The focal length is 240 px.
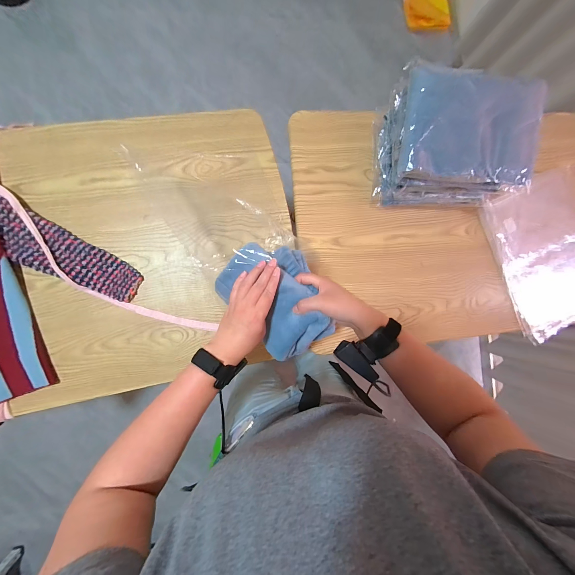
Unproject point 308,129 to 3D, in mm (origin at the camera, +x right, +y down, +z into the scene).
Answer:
(49, -370, 572)

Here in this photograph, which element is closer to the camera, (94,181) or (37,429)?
(94,181)

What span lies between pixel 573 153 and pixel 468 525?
101.8 cm

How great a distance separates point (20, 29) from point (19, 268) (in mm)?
1658

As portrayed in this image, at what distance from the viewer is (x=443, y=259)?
2.059ft

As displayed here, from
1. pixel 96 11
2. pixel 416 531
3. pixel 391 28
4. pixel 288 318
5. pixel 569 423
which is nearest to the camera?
pixel 416 531

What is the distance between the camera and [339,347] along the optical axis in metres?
0.383

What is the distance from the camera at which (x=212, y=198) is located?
568 millimetres

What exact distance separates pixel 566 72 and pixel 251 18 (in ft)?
5.033

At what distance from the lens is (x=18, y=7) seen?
1.255m

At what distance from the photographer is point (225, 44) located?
1354 millimetres

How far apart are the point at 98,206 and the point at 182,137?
0.798 ft

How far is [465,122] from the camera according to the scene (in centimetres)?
43.8

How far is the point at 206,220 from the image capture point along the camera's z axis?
0.563m

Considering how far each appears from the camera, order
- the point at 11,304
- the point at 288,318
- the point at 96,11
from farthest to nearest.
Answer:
1. the point at 96,11
2. the point at 11,304
3. the point at 288,318

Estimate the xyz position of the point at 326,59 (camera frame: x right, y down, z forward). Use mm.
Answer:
(217, -1268, 1357)

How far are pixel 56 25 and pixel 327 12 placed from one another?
1.479 meters

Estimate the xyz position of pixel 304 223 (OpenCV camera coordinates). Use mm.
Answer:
(41, -154, 591)

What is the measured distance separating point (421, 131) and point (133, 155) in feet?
1.924

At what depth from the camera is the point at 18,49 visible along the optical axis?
4.002ft

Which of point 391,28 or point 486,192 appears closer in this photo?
point 486,192

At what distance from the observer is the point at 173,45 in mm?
1317
